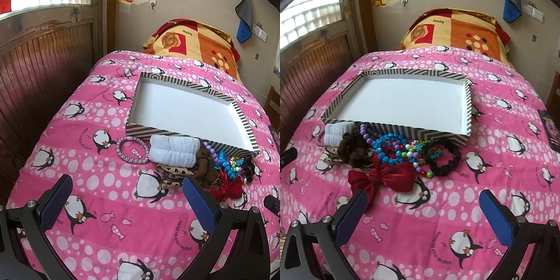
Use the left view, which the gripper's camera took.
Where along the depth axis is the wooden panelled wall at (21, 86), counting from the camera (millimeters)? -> 222 mm
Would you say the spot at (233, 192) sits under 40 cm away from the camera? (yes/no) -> yes
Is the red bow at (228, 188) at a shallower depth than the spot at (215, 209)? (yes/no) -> no
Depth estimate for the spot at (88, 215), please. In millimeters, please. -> 154 mm
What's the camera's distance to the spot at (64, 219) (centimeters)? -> 14.1 cm
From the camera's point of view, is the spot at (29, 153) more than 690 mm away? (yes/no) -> no
